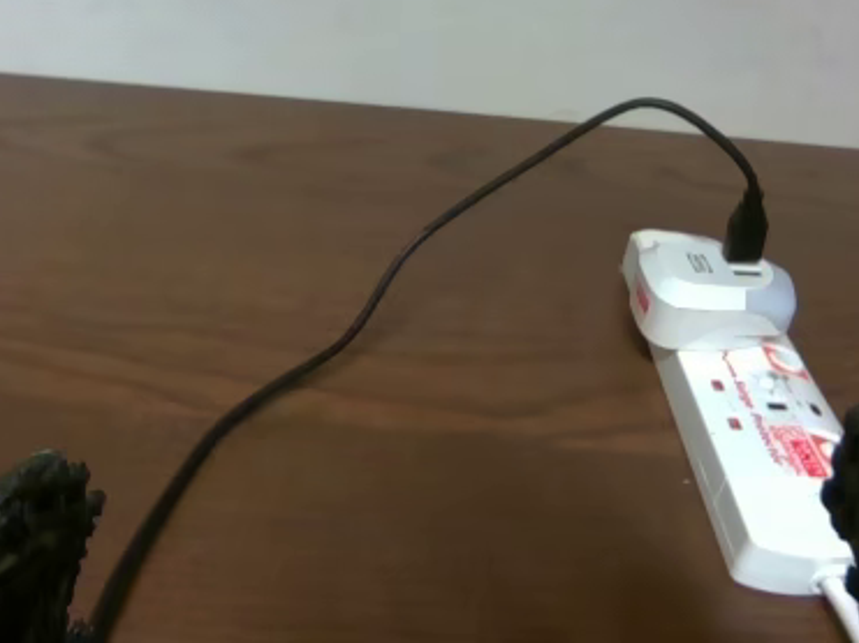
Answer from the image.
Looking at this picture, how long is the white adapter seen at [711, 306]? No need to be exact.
Around 155 millimeters long.
